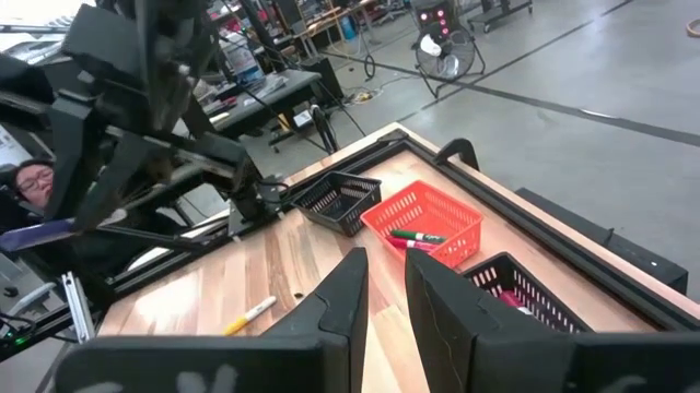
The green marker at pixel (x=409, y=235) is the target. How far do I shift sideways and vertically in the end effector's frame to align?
right by 7.5 centimetres, then down by 17.6 centimetres
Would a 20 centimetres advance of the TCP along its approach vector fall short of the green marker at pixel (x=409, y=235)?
yes
